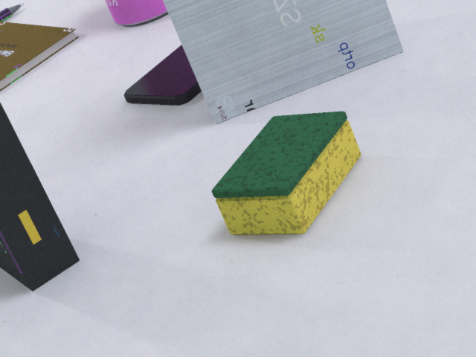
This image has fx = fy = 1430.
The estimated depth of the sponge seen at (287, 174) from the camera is 881 mm.
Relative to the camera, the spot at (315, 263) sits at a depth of 850 mm.
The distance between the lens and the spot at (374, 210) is 877 mm.
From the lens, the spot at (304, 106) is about 1039 mm away.
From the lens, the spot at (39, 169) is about 1116 mm away.
